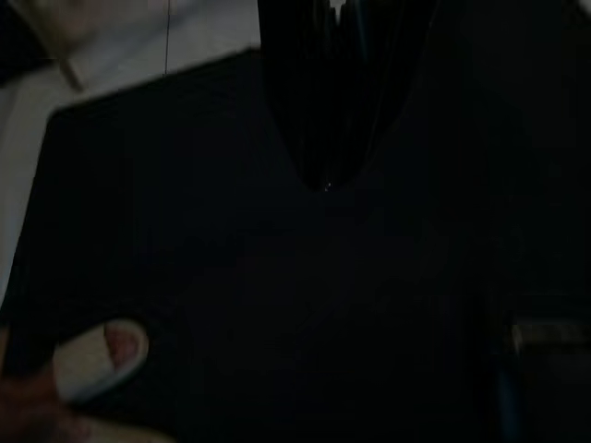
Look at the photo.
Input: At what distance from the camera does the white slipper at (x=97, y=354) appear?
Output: 483 millimetres
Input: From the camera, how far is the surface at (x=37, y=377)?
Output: 487 millimetres
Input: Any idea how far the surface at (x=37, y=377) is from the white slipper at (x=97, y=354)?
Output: 90 millimetres
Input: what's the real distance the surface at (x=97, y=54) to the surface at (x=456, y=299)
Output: 947 millimetres
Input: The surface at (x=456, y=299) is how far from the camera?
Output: 420 millimetres
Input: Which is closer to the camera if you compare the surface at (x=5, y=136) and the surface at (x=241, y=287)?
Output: The surface at (x=241, y=287)
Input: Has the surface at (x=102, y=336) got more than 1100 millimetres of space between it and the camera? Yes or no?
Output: No
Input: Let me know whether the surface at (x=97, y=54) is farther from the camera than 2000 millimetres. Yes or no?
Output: No
